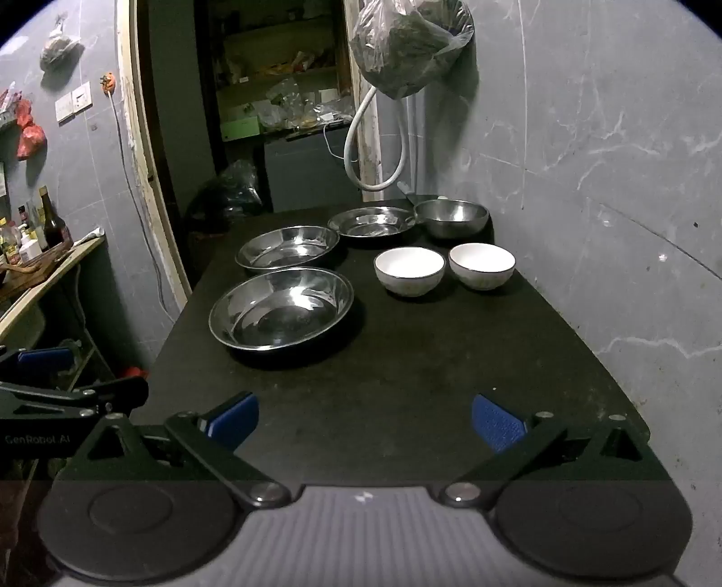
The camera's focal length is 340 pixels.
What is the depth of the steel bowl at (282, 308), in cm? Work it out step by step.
Actual size ≈ 16.3 cm
Edge pixels: (209, 326), (353, 291)
Apparent size = √((353 − 209)² + (326 − 291)²) = 148 px
Depth = focal length × actual size ÷ apparent size = 340 × 16.3 ÷ 148 = 37.4 cm
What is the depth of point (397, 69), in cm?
48.5
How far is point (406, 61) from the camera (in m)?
0.459
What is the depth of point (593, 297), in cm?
28.5
